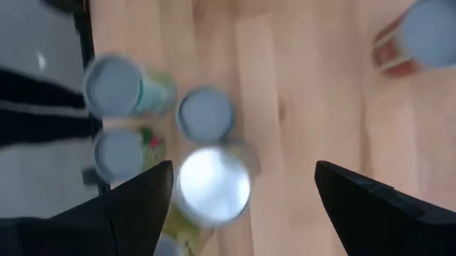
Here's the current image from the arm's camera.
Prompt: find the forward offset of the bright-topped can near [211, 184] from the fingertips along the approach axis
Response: about 6.6 cm

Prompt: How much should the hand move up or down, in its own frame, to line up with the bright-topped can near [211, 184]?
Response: down: 5.3 cm

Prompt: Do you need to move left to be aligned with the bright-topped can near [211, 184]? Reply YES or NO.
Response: YES

